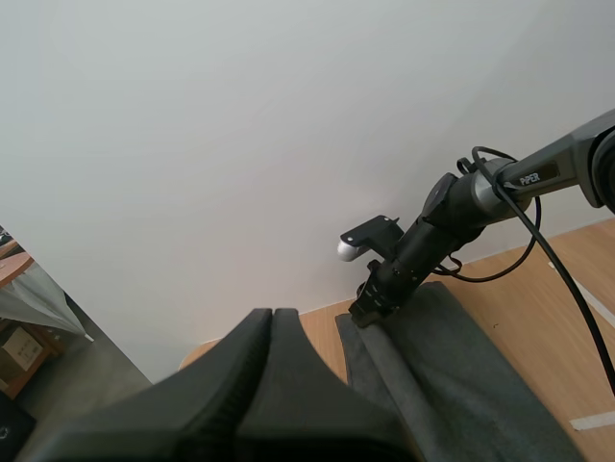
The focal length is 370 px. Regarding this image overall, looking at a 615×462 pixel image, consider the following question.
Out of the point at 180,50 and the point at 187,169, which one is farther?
the point at 187,169

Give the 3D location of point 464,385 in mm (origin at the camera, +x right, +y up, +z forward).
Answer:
(183, -190, 450)

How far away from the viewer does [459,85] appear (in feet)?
1.65

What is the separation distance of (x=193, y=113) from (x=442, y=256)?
0.38 m

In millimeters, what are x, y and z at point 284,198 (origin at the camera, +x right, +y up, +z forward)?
(-45, 46, 577)

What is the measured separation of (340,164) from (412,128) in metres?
0.11

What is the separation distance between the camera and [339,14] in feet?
1.49

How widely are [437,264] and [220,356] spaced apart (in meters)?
0.42

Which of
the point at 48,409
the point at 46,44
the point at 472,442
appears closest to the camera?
the point at 472,442

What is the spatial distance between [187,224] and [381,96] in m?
0.35

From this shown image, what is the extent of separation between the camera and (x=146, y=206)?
573 millimetres

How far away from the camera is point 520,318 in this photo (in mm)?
517

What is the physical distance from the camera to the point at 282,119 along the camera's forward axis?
516 mm

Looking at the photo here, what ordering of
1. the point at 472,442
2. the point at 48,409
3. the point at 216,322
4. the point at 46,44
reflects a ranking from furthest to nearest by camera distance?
the point at 48,409, the point at 216,322, the point at 46,44, the point at 472,442

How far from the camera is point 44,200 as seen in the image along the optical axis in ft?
1.84

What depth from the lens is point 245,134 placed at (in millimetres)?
523

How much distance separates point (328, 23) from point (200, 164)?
257 millimetres

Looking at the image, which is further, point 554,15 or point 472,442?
point 554,15

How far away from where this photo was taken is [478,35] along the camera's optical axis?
0.47 metres

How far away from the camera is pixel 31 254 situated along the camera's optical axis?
23.95 inches

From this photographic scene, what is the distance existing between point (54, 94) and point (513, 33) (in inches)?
23.60

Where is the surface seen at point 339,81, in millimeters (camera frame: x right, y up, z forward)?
(34, 195, 494)

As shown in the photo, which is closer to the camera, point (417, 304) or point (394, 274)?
point (394, 274)
